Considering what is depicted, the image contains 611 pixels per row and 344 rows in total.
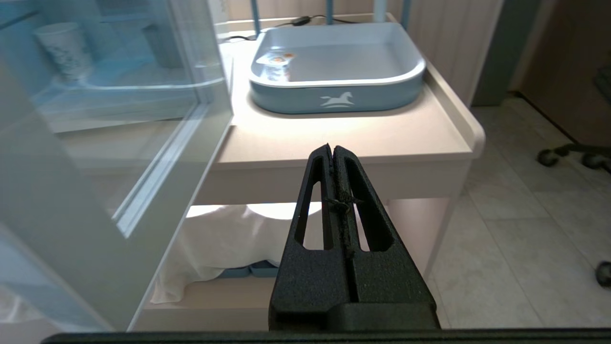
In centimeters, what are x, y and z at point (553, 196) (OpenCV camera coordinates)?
(124.1, 11.4, 154.3)

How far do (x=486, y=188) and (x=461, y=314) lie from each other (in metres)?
0.720

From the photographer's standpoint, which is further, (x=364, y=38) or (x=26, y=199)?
(x=364, y=38)

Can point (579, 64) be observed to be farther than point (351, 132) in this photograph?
Yes

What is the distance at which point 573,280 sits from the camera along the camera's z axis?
124.2 centimetres

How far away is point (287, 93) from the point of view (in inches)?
21.50

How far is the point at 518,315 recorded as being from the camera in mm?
1151

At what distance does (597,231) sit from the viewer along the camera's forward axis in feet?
4.574

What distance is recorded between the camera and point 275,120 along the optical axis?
0.557 m

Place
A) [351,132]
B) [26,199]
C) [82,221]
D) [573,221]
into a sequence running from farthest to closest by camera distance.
[573,221] → [351,132] → [82,221] → [26,199]

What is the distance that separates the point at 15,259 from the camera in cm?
17.9

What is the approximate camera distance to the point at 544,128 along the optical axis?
6.330ft

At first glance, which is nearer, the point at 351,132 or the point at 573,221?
the point at 351,132

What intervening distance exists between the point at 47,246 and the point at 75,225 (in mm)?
23

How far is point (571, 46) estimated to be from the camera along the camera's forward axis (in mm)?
1825

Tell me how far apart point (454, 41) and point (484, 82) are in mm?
1338

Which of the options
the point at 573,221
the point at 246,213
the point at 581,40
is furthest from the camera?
the point at 581,40

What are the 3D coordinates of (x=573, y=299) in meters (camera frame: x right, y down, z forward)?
(1.031, 0.487, 1.190)

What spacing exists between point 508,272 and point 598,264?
385mm

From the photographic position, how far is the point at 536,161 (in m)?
1.720

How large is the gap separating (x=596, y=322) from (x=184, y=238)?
1434mm

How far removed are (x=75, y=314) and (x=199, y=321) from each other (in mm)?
728

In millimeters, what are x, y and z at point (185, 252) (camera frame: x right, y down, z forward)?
(-301, 198, 784)
